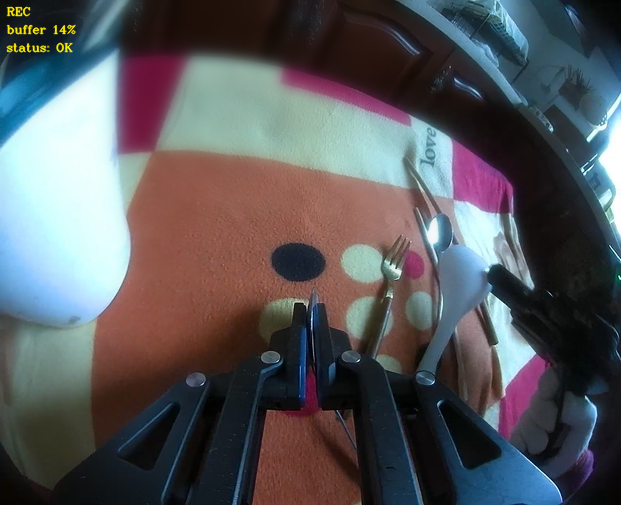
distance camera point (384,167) About 23.3 centimetres from the camera.
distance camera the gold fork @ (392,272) Approximately 17.7 centimetres.
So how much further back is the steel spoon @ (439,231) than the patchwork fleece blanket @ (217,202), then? 6.2 centimetres more distance.
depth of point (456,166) Estimated at 27.2 centimetres.
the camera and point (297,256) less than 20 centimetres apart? Yep.
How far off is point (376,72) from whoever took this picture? It's 49.1 centimetres away.
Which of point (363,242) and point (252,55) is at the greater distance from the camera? Point (252,55) is deeper.
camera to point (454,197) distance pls Around 27.1 centimetres.
